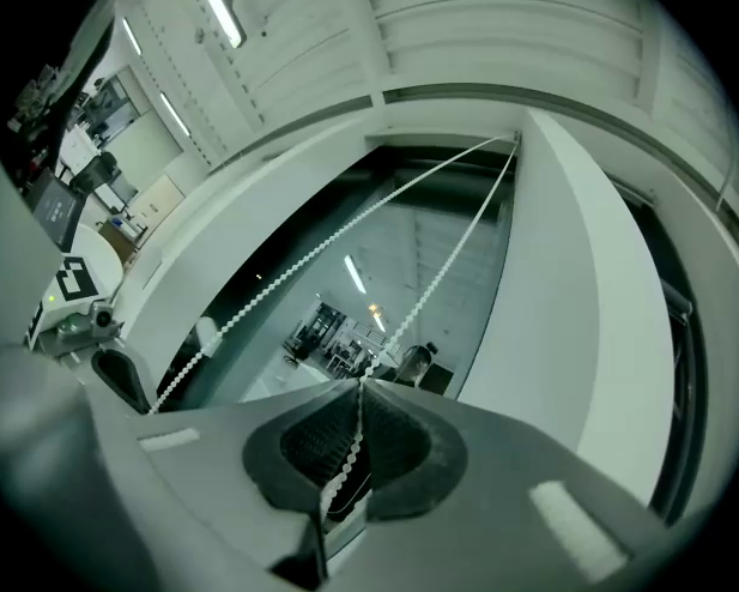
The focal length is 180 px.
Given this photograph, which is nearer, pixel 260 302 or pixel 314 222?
pixel 260 302

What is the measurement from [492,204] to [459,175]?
0.264 m

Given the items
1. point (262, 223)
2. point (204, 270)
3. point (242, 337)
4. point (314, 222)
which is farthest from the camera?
point (314, 222)

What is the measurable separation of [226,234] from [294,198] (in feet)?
0.975

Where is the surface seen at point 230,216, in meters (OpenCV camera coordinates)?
(-0.458, -0.262, 0.476)

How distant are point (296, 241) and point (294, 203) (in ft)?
0.965

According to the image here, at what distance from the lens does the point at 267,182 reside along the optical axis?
0.530 meters

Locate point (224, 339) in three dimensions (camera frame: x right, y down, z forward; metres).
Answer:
(-0.698, 0.216, 0.720)

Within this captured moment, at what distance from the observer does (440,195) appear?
104.4 cm

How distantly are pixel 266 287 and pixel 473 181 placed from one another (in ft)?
4.201

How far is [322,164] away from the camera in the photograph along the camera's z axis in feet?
2.220

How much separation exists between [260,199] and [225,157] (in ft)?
11.463

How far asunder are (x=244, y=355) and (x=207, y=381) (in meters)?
0.251

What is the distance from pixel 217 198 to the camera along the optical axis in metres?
1.345

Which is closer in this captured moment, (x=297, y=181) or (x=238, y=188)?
(x=238, y=188)

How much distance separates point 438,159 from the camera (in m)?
0.900

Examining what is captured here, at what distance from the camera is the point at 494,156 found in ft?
2.341

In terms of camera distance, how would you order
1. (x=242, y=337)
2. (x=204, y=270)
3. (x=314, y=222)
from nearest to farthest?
(x=204, y=270) < (x=242, y=337) < (x=314, y=222)

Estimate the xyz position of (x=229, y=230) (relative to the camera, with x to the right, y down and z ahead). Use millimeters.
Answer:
(-468, -217, 491)

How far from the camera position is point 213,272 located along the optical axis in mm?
495

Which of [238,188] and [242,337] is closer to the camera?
[238,188]

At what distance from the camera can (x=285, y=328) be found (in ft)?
2.797

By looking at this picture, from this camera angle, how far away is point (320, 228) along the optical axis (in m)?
0.935
